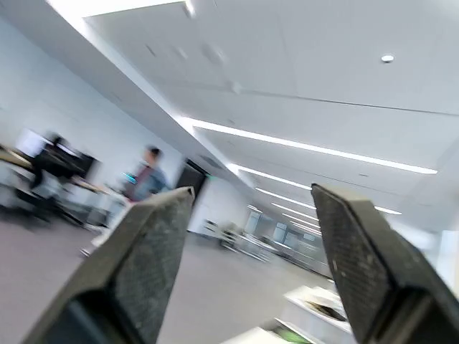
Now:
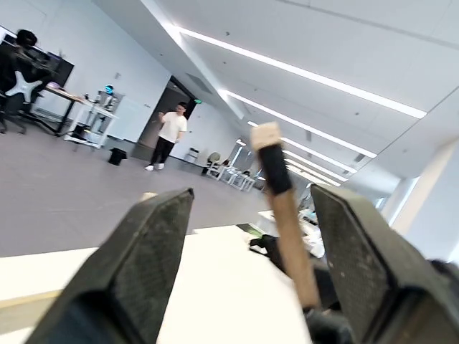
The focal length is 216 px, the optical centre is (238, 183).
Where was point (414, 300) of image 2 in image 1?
on the gripper
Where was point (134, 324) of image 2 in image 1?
on the gripper
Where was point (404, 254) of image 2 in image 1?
on the gripper
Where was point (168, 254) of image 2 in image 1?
on the gripper
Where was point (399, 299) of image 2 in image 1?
on the gripper
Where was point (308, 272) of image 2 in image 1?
out of view
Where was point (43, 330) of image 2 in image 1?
on the gripper
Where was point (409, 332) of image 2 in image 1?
on the gripper
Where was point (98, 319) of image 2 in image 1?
on the gripper
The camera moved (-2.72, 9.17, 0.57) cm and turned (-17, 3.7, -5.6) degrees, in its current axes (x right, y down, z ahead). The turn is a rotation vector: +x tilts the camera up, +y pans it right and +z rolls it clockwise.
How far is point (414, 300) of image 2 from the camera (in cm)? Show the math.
Same point in image 1: it moves with the camera, so can't triangulate
Depth ≈ 4.6 cm
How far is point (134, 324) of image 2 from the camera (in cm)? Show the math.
Same point in image 1: it moves with the camera, so can't triangulate
Depth ≈ 5.7 cm
